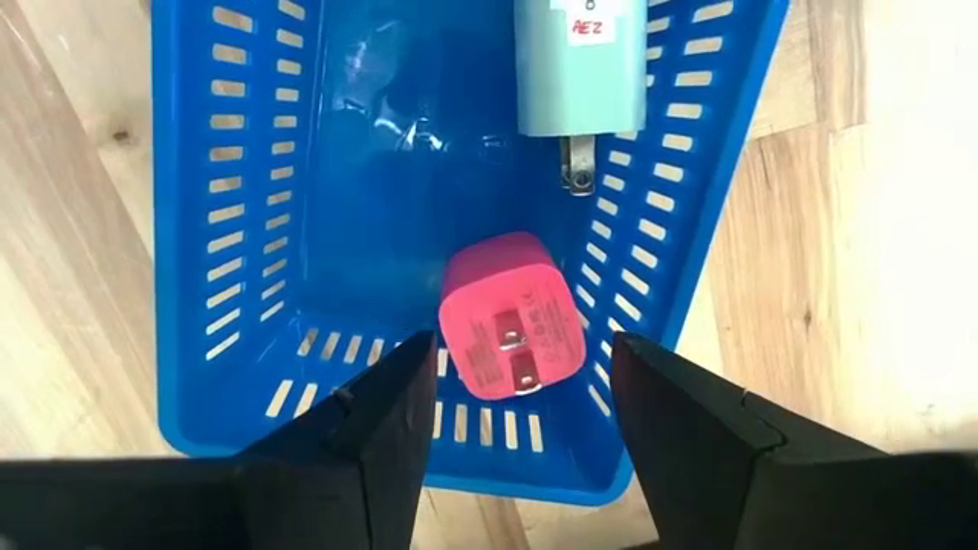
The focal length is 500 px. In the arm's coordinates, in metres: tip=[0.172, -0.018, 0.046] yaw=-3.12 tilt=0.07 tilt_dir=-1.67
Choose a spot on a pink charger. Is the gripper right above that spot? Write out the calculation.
Pink charger: pixel (512, 336)
Going straight down, the gripper lands at: (526, 325)
Gap right in the picture ≈ -0.004 m
Gap up in the picture ≈ -0.003 m
Picture right, in the arm's axes = (cos(yaw), sin(yaw)) = (cos(-3.12), sin(-3.12)) = (-1.000, -0.022)
Picture up, in the arm's axes = (-sin(yaw), cos(yaw)) = (0.022, -1.000)
Move = gap right * picture right + gap up * picture up = -0.004 * (-1.000, -0.022) + (-0.003) * (0.022, -1.000) = (0.004, 0.003) m
Target = tip + move = (0.172, -0.018) + (0.004, 0.003) = (0.176, -0.015) m
Length of the move = sqrt(0.004^2 + 0.003^2) = 0.005 m
Lined up (within 0.02 m)? 0.005 < 0.02, so yes
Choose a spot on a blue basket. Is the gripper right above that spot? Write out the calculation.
Blue basket: pixel (277, 229)
Going straight down, the gripper lands at: (526, 325)
Gap right in the picture ≈ -0.069 m
Gap up in the picture ≈ 0.020 m
Picture right, in the arm's axes = (cos(yaw), sin(yaw)) = (cos(-3.12), sin(-3.12)) = (-1.000, -0.022)
Picture up, in the arm's axes = (-sin(yaw), cos(yaw)) = (0.022, -1.000)
Move = gap right * picture right + gap up * picture up = -0.069 * (-1.000, -0.022) + 0.020 * (0.022, -1.000) = (0.069, -0.018) m
Target = tip + move = (0.172, -0.018) + (0.069, -0.018) = (0.241, -0.036) m
Length of the move = sqrt(0.069^2 + (-0.018)^2) = 0.071 m
Lined up (within 0.02 m)? 0.071 >= 0.02, so no
